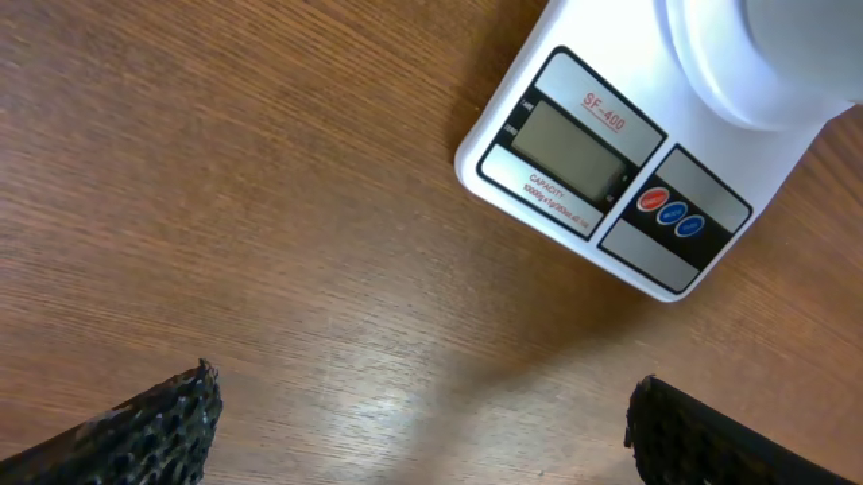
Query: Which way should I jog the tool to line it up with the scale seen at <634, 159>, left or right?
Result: right
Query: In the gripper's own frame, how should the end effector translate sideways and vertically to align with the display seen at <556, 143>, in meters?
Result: 0.05 m right, 0.03 m up
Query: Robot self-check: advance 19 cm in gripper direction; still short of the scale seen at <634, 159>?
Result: no
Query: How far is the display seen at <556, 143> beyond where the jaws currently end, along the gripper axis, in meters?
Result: 0.10 m
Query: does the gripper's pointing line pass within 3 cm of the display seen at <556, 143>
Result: no
